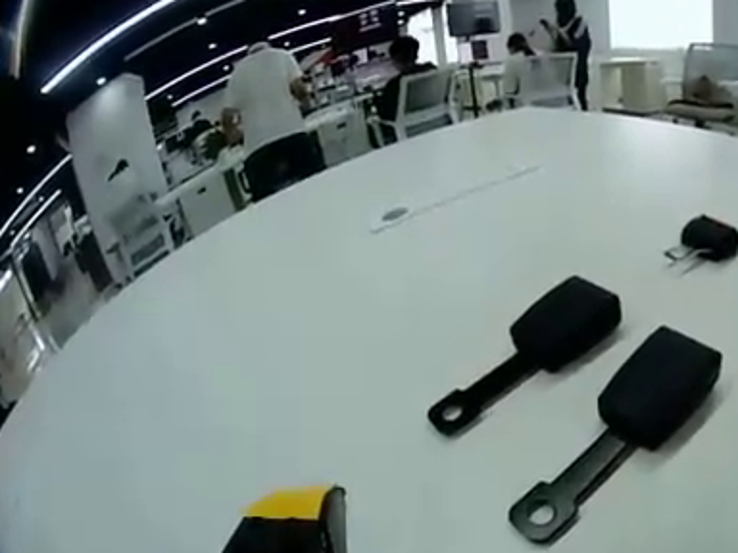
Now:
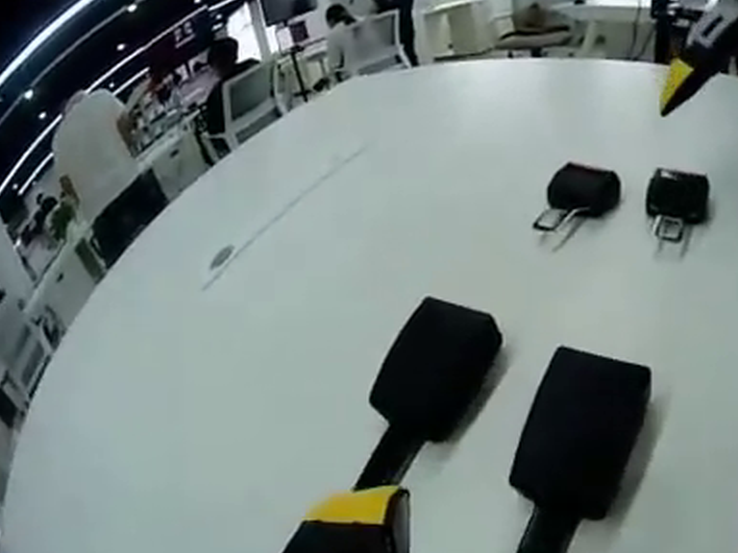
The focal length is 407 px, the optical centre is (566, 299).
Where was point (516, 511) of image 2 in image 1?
[592, 427]
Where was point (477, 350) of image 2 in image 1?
[600, 319]
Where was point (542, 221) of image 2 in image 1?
[673, 252]
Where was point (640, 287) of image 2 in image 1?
[734, 313]
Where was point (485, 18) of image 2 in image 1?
[656, 79]
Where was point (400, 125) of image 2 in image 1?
[570, 157]
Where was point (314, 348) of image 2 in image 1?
[469, 293]
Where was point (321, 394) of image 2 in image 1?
[467, 323]
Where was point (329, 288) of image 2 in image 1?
[491, 258]
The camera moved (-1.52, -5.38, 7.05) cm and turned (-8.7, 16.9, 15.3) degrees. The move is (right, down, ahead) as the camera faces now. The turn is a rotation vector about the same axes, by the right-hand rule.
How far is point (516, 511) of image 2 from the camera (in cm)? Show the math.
In image 1: (592, 427)
Lens distortion: too large to triangulate
Depth ≈ 17.1 cm
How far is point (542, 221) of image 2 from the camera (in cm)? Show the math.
In image 1: (673, 252)
Lens distortion: small
Without the rotation = (673, 252) rotated by (8.7, -16.9, -15.3) degrees = (529, 179)
Parallax in y = 179 - 221 = -42 px
Pixels from centre = 179 - 299 = -120 px
Depth = (focal length · move down - pixels from centre · move ahead) / parallax = (407 · (-5.38) - (-120) · 7.05) / (-42) = (-2189.66 - (-846)) / (-42) = -1343.66 / (-42) = 32.0 cm
